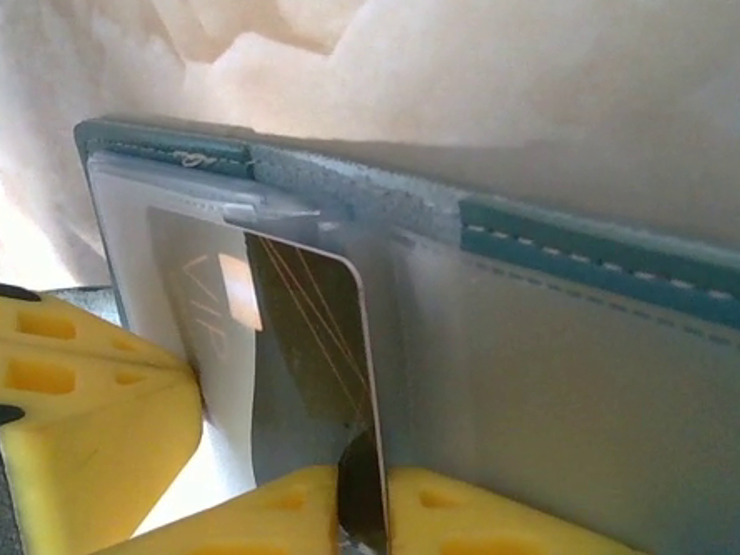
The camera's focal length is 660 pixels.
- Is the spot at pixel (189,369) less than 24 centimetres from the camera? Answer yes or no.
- Yes
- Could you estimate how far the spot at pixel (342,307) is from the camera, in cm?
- 8.3 centimetres
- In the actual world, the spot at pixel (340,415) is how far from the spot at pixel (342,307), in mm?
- 18 millimetres
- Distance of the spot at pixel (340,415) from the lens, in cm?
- 9.2 centimetres
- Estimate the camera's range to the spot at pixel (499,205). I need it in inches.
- 2.8 inches
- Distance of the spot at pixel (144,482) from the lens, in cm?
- 11.1 centimetres
